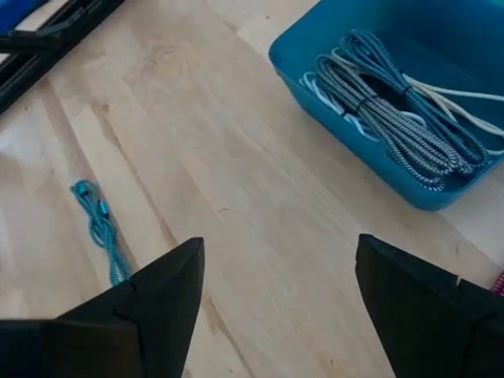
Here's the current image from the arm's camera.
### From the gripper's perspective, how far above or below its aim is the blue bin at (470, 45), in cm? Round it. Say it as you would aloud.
Seven centimetres up

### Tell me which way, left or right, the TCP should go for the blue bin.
Right

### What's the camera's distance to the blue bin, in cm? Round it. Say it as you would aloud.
Twenty-six centimetres

